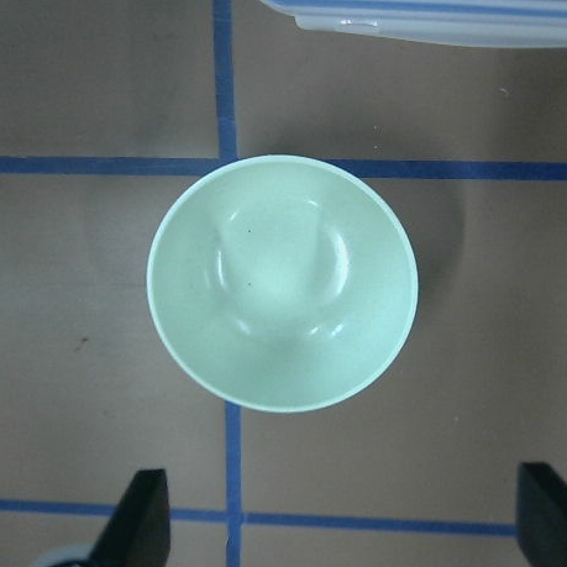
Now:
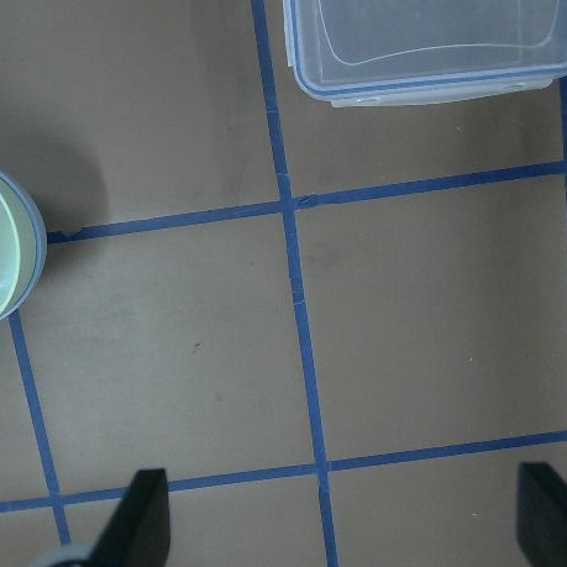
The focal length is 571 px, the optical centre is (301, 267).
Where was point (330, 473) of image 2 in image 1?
[244, 526]
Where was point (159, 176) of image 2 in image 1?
[45, 94]
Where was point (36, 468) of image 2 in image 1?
out of view
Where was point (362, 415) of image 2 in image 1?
[297, 465]
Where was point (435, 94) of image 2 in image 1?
[474, 29]
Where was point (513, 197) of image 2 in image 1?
[564, 207]
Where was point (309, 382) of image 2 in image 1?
[231, 412]
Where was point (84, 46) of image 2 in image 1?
out of view
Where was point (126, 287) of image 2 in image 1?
out of view
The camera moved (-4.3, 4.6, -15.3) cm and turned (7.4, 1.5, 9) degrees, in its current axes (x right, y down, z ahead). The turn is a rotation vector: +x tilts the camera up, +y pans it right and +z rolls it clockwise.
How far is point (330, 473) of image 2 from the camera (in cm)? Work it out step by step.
Same point in image 1: (244, 526)
Lens distortion: small
Without the rotation = (244, 526) rotated by (-7.4, -1.5, -9) degrees = (275, 629)
Shift in y = 629 - 473 = 156 px
Pixels from centre = 629 - 267 = 362 px
Depth = (focal length * move down - pixels from centre * move ahead) / shift = (571 * 4.6 - 362 * (-15.3)) / 156 = (2626.6 - (-5538.6)) / 156 = 8165.2 / 156 = 52.3 cm
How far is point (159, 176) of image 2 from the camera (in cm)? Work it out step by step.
Same point in image 1: (45, 94)
Lens distortion: small
Without the rotation = (45, 94) rotated by (-7.4, -1.5, -9) degrees = (16, 212)
Shift in x = 16 - 159 = -143 px
Pixels from centre = 16 - 301 = -285 px
Depth = (focal length * move right - pixels from centre * move ahead) / shift = (571 * (-4.3) - (-285) * (-15.3)) / (-143) = (-2455.3 - 4360.5) / (-143) = -6815.8 / (-143) = 47.7 cm
